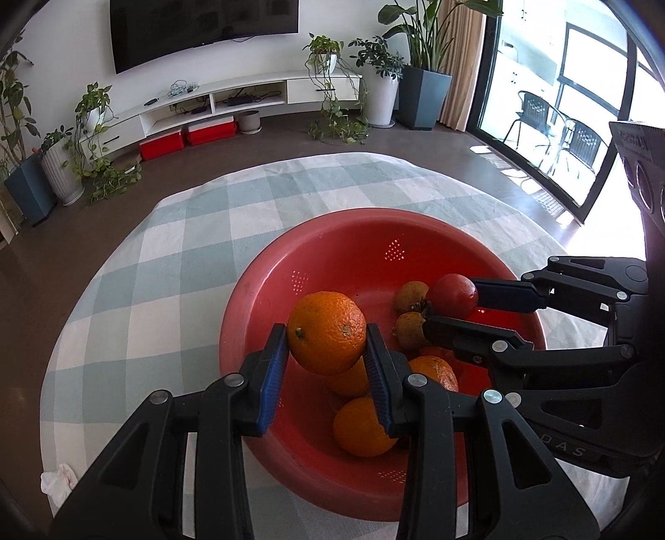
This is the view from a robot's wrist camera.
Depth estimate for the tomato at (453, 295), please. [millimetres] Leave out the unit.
125
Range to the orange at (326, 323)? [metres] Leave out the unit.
0.101
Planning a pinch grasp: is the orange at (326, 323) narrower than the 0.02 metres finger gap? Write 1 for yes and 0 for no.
0
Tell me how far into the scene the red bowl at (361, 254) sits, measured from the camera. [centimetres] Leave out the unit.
19.0
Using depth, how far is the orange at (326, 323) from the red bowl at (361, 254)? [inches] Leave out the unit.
3.9
